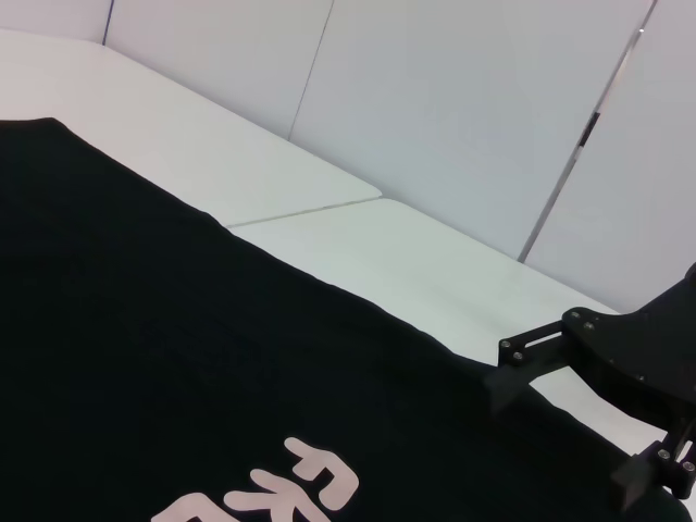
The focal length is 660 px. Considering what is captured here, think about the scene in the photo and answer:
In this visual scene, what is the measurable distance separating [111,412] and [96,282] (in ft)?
0.428

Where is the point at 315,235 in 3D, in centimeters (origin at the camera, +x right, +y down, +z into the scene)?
(-2.6, -3.1, 68.2)

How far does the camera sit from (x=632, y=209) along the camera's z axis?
2.622 ft

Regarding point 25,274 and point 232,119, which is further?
point 232,119

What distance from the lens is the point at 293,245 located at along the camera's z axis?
0.634 meters

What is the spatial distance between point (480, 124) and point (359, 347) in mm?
478

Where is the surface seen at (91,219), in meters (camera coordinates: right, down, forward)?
(-0.193, -0.036, 0.518)

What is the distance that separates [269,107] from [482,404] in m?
0.667

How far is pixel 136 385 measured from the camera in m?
0.361

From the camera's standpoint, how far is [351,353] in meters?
0.473

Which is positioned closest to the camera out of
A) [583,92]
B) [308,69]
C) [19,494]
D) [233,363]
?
[19,494]

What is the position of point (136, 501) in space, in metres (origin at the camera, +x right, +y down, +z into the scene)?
(-0.089, 0.103, 0.292)

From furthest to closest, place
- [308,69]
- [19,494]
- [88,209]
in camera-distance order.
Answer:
[308,69] > [88,209] > [19,494]

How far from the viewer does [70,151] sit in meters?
0.623

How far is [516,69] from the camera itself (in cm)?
82.7

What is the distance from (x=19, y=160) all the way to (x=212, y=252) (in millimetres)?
185

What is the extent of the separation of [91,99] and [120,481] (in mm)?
625

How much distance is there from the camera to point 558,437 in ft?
1.543

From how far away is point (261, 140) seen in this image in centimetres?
93.5

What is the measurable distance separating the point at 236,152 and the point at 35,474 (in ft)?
1.973

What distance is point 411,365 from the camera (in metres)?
0.487

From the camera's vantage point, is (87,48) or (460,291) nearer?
(460,291)

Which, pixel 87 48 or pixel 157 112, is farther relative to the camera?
pixel 87 48
